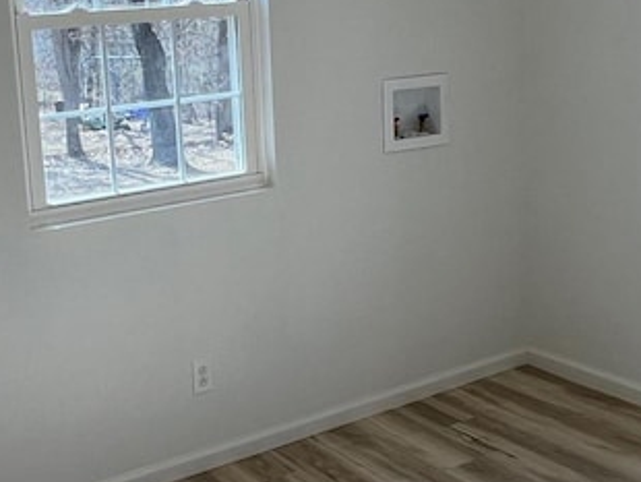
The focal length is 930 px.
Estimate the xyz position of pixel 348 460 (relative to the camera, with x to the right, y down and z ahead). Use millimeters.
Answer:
(92, 766, 3357)

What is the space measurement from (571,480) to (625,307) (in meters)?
0.84

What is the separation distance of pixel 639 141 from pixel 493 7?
77 cm

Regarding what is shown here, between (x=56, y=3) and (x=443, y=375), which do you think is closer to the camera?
(x=56, y=3)

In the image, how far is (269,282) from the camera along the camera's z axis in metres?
3.31

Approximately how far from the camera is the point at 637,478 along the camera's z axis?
320cm

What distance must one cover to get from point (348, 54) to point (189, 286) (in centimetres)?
101

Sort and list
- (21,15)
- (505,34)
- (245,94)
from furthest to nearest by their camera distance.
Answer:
(505,34) > (245,94) > (21,15)

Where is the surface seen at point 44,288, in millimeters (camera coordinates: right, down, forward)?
(-849, 147, 2814)

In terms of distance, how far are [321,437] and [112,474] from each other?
82 centimetres

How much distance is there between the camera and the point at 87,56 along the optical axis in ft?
9.25

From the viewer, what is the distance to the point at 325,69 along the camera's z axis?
3.29 meters

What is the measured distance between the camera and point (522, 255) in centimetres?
407

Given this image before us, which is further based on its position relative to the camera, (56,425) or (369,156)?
(369,156)

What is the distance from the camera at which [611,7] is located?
11.6ft

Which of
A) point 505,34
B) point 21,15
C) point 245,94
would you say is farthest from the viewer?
point 505,34

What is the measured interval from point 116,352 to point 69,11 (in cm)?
110

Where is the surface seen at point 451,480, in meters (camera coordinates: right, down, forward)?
(0.43, 0.79, 3.21)

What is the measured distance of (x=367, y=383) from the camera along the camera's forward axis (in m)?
3.69

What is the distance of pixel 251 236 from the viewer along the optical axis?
3230mm

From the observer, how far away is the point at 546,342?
161 inches

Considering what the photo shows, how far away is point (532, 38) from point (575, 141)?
46 cm

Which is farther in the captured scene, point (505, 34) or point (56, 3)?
point (505, 34)
